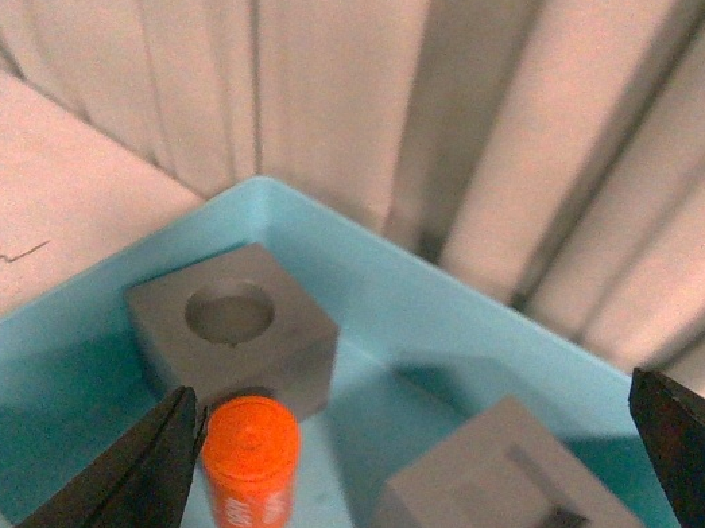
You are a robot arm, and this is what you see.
**Question:** Camera-to-point at x=124, y=82 range? Roughly is fine.
**Answer:** 489 mm

**Question:** So how far away from us is the point at x=467, y=76 in this picture? Roughly is fine.
**Answer:** 298 mm

**Question:** Not the pixel distance, the real one: how far is the point at x=467, y=76 from the point at x=573, y=229? Roughly is fine.
**Answer:** 103 mm

**Question:** So how far away from us is the point at x=16, y=263 in this picture? Roughly is fine.
**Answer:** 426 mm

**Question:** Taking depth into account, what's the distance between the point at x=283, y=147 and the point at x=16, y=263? Roughly is fine.
**Answer:** 238 mm

**Question:** Which is nearer to us in this shot, the point at x=573, y=229 or the point at x=283, y=147?
**Answer:** the point at x=573, y=229

